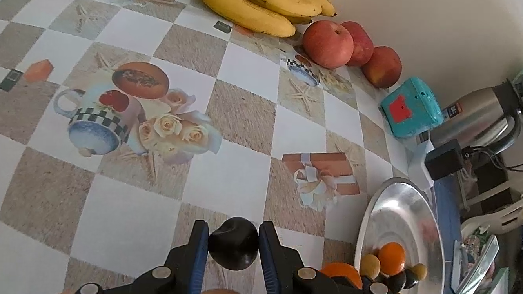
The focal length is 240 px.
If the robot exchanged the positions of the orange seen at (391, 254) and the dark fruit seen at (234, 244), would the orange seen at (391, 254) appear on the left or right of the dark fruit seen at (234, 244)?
Left.
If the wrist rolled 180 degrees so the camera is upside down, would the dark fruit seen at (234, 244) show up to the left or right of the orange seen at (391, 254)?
Right.
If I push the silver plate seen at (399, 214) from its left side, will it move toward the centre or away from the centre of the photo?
Away from the centre.
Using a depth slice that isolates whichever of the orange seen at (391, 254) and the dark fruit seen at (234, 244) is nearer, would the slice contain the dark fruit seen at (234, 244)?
Yes.
